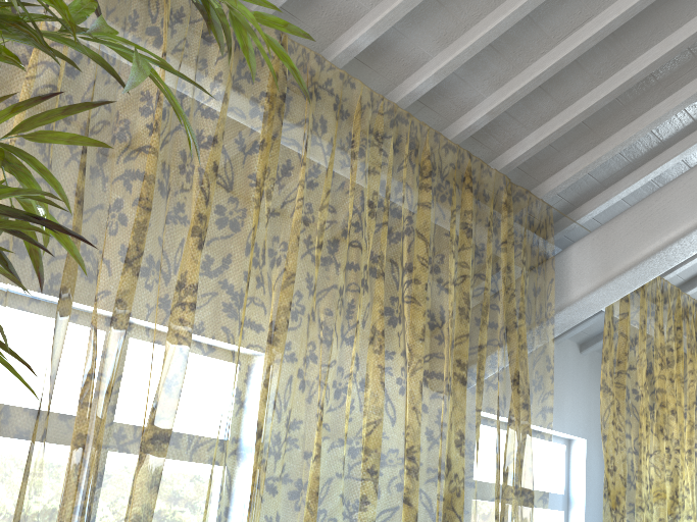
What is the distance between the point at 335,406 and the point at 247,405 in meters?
0.79

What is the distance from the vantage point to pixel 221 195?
8585mm

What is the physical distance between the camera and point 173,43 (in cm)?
805

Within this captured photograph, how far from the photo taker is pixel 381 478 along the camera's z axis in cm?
824

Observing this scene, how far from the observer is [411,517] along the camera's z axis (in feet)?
37.3

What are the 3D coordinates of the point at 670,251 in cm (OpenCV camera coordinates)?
(167, -5, 460)

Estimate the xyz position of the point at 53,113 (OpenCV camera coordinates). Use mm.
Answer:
(-421, -212, 1318)

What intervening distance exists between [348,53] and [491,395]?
624 cm

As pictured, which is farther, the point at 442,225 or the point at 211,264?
the point at 442,225

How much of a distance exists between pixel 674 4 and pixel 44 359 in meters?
5.33

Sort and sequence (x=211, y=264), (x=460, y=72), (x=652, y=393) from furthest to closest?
1. (x=652, y=393)
2. (x=211, y=264)
3. (x=460, y=72)

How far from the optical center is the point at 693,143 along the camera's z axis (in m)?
4.76

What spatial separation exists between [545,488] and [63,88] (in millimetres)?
6160

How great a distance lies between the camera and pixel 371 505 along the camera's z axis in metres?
11.4

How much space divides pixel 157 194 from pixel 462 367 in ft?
20.3

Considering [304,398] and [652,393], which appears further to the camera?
[652,393]

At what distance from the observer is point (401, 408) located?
8.32 meters

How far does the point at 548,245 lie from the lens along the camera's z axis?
9796 millimetres

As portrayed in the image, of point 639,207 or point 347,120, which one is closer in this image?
point 639,207

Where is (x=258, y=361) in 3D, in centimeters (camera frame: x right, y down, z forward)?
(-80, 90, 824)

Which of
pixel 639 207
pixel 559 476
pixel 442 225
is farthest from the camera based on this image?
pixel 442 225

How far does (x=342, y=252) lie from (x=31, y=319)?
9.06 feet

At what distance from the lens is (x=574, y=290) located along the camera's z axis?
189 inches
